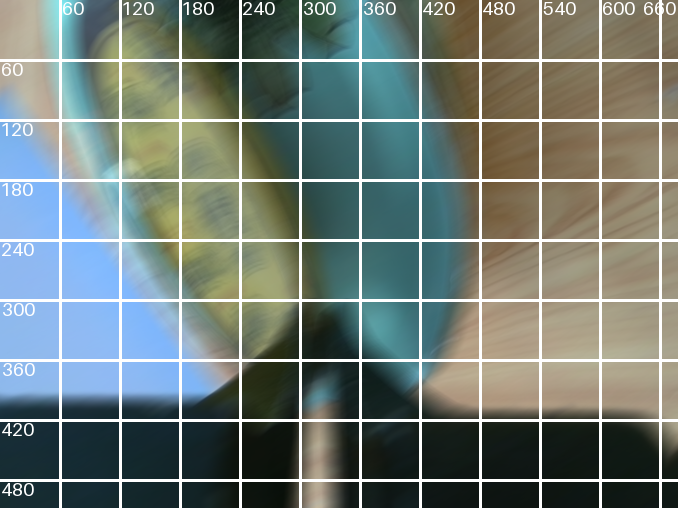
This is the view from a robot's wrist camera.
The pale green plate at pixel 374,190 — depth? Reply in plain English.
The camera is 13.2 cm from the pale green plate at pixel 374,190.
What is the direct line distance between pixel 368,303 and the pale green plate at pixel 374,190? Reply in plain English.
Straight line: 4.1 cm.
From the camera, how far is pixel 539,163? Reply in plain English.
The camera is 12.8 cm from pixel 539,163.
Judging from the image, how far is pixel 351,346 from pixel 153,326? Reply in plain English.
About 37.1 cm.
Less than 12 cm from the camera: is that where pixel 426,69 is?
yes
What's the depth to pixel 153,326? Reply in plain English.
It's 42.7 cm away.
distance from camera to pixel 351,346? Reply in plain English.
Roughly 10.5 cm.
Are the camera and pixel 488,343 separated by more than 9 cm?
yes
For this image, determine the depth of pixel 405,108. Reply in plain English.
Its depth is about 10.7 cm.
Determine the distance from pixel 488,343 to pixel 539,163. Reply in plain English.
~7.5 cm
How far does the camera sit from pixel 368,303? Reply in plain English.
I'd estimate 15.3 cm.
